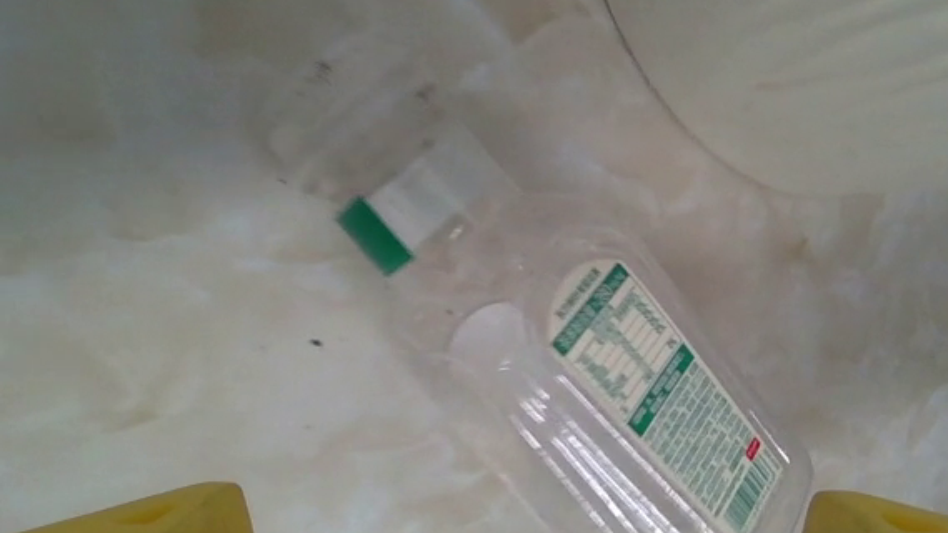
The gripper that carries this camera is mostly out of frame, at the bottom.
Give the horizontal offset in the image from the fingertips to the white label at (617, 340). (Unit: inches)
Right 0.8 inches.
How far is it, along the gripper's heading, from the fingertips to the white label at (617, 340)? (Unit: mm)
About 59 millimeters.
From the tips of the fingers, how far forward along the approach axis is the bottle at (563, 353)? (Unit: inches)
About 2.0 inches.
